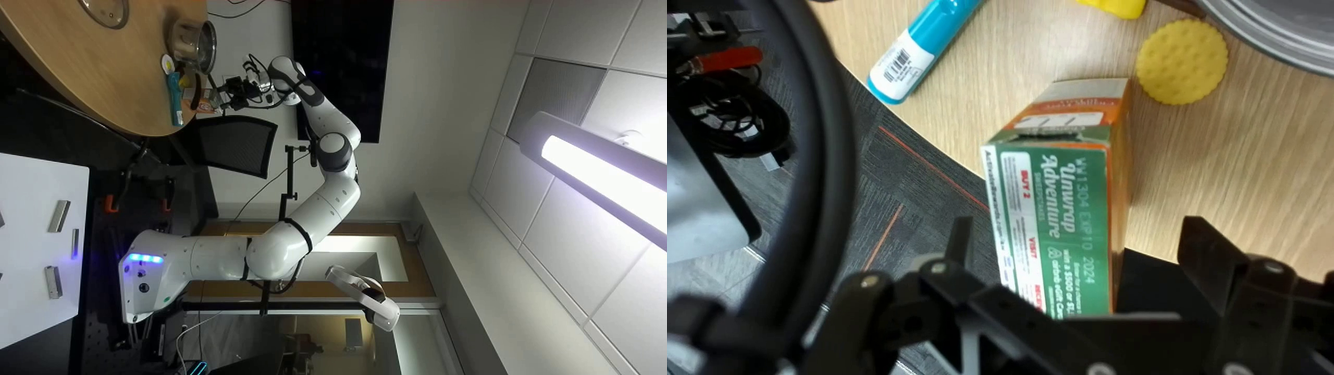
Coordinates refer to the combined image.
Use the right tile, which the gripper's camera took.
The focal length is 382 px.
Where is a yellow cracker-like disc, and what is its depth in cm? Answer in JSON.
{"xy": [1182, 61], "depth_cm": 21.9}
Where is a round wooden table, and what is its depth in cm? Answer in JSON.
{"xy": [1240, 155], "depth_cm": 23.4}
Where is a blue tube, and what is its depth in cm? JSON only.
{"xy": [917, 53], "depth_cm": 24.2}
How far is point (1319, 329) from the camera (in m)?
0.112
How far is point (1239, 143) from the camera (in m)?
0.231
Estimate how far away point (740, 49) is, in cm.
45.0
